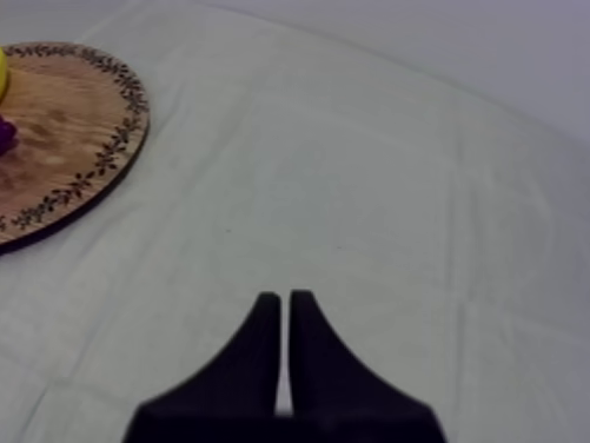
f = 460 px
Q1. Which would the camera see as farther away: the wooden board located at (71, 153) or point (318, 331)? Format: JSON
A1. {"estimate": "wooden board located at (71, 153)"}

Q2. Which would the camera see as farther away: point (177, 60) or point (343, 279)? Format: JSON
A2. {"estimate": "point (177, 60)"}

Q3. Which would the camera see as farther away: point (362, 296) or point (466, 129)? Format: JSON
A3. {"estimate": "point (466, 129)"}

Q4. Which would the camera see as farther away: point (521, 44) or point (388, 251)? Format: JSON
A4. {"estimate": "point (521, 44)"}

Q5. Point (362, 296) from the wooden board located at (71, 153), distance? I need it in inches. Format: JSON
A5. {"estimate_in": 10.6}

